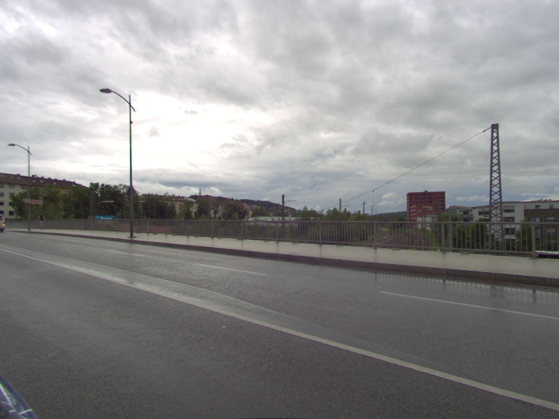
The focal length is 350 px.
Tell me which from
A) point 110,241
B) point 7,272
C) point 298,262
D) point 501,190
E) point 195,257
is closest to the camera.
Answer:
point 7,272

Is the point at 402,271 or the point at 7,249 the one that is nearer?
the point at 402,271

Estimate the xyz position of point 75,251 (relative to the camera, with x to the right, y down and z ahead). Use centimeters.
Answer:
(-876, 178, 1482)

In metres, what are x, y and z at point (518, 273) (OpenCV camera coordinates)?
(5.41, 1.40, 8.01)

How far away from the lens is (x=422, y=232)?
39.6ft

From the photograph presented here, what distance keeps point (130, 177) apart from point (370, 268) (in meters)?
16.5

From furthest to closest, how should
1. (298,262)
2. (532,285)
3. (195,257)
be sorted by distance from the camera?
(195,257) → (298,262) → (532,285)

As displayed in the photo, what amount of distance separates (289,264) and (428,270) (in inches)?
158

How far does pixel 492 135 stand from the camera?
79.3 feet

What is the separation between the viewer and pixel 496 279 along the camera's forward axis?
8045 millimetres

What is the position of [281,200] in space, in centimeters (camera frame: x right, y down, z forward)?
(46, -184, 7587)

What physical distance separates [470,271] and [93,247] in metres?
16.4

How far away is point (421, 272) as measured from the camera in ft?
30.1

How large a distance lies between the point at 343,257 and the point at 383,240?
252 cm

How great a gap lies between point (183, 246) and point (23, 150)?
30269 mm

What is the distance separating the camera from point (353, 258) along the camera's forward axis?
11119mm

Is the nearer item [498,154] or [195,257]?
[195,257]

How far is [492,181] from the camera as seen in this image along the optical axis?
79.3 ft

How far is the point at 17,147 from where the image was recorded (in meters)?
35.2

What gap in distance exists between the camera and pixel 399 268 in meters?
9.54

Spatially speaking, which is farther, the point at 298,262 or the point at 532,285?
the point at 298,262

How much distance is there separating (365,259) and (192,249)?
831 cm

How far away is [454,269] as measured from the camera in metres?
8.71
